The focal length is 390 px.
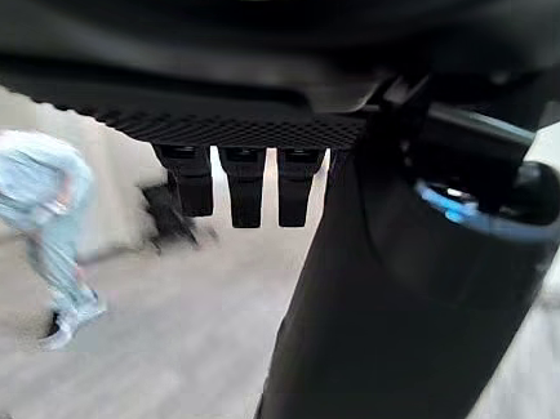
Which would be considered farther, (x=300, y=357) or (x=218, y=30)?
(x=300, y=357)

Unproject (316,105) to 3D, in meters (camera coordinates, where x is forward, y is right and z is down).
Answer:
(0.064, 0.006, -0.017)

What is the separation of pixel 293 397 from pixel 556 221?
56 mm

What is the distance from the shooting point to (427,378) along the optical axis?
0.217 feet

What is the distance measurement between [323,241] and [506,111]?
3.5 centimetres

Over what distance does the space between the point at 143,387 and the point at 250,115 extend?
5.131ft

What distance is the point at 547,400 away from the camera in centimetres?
105.5

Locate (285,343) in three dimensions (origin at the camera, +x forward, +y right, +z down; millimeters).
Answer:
(79, 1, 27)

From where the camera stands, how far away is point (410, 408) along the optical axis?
6.9 centimetres

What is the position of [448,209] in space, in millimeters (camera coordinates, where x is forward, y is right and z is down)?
(57, 24, 0)

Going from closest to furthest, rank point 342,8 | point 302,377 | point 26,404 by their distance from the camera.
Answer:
1. point 342,8
2. point 302,377
3. point 26,404

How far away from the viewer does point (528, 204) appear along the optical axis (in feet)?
0.201

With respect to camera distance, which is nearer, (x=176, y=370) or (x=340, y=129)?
(x=340, y=129)

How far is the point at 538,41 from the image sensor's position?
0.051 m

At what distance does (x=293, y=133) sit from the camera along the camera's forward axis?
87 mm

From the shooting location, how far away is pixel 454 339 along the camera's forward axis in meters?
0.063

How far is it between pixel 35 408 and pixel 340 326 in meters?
1.736

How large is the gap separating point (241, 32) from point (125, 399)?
156.7 cm

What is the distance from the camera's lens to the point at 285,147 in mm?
98

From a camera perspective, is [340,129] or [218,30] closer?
[218,30]

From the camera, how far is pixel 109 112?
0.072 metres

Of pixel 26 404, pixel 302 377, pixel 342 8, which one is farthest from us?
pixel 26 404
